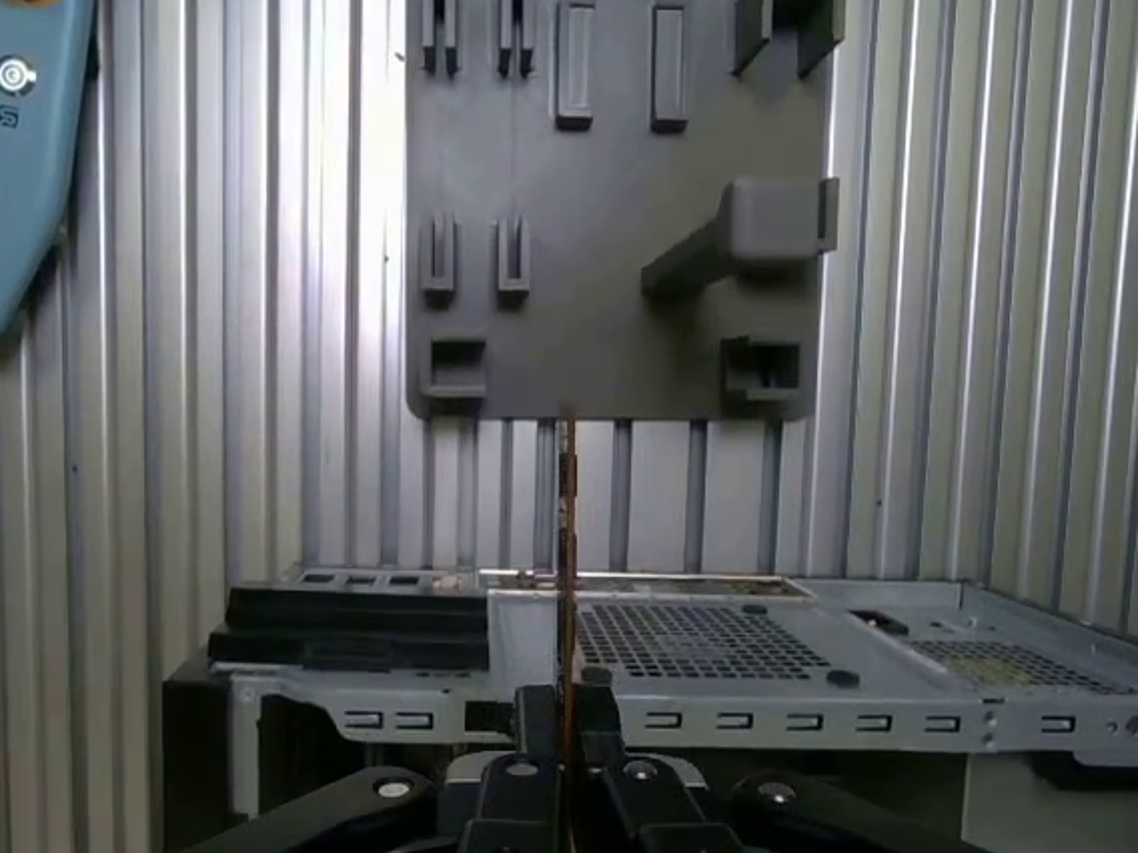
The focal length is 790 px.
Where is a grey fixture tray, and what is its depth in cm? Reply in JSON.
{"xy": [624, 211], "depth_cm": 38.7}
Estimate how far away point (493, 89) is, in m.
0.379
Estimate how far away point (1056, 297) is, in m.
0.406
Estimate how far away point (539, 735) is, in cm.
13.8
